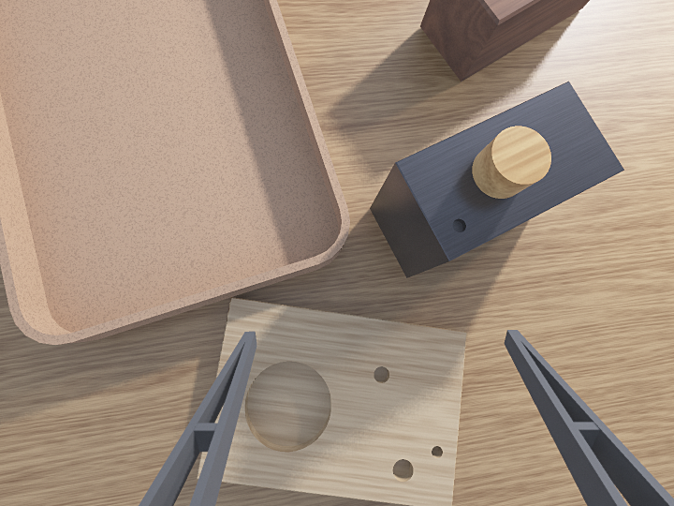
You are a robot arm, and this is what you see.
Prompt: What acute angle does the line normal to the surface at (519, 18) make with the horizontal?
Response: Approx. 1°

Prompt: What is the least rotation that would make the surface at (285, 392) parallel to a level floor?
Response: Approx. 0°

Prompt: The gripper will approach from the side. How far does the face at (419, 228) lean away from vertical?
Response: Approx. 0°

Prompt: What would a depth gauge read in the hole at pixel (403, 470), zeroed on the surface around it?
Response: Approx. 0.3 in

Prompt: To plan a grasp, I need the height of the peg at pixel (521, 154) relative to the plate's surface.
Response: Approx. 0.7 in

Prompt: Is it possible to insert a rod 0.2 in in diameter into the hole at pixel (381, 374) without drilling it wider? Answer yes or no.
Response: Yes

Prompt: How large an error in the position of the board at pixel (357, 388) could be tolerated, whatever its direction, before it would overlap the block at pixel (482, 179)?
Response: Approx. 1.0 in

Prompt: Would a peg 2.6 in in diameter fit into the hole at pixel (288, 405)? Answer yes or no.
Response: No

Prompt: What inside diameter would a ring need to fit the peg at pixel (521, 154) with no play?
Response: Approx. 0.9 in

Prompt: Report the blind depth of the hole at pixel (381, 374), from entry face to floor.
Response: Approx. 0.2 in

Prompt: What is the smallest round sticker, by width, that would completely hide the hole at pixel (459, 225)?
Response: Approx. 0.2 in

